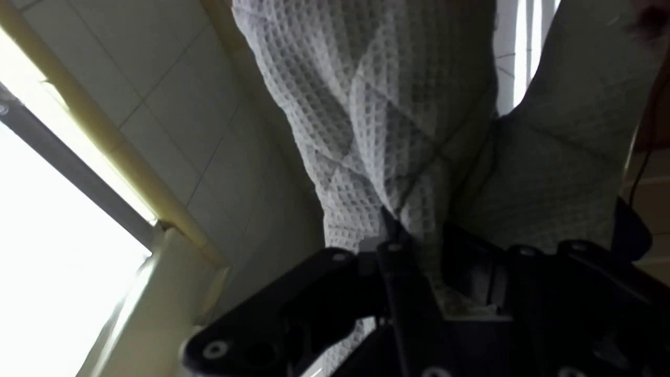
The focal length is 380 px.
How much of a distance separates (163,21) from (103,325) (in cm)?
33.5

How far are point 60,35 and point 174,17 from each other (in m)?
0.168

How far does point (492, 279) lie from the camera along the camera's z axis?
102 millimetres

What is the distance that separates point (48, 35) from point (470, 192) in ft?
1.166

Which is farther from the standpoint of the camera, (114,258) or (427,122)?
(114,258)

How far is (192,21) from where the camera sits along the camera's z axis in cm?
50.1

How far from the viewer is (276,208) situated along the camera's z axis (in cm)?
64.7

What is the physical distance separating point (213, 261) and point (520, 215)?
40.2 centimetres

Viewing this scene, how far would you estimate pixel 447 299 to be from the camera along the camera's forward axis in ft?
0.435

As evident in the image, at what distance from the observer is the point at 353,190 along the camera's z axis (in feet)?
0.486

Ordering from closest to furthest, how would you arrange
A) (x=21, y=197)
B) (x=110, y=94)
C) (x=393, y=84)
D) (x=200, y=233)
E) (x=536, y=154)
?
(x=393, y=84) < (x=536, y=154) < (x=21, y=197) < (x=110, y=94) < (x=200, y=233)

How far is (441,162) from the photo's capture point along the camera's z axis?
5.20 inches

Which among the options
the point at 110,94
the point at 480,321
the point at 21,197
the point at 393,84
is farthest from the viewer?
the point at 110,94

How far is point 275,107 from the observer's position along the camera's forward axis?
2.064 feet

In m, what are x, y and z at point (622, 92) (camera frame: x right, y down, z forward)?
(0.101, -0.035, 0.137)

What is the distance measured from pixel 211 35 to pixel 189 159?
19.6 centimetres

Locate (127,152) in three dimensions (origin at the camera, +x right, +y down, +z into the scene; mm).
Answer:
(-200, -36, 364)

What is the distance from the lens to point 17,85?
0.299 metres

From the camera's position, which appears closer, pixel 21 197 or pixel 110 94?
pixel 21 197

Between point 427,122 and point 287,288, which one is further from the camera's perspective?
point 427,122

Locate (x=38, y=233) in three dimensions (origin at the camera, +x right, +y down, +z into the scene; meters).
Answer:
(-0.238, 0.034, 0.305)

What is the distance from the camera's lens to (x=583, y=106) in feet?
0.459
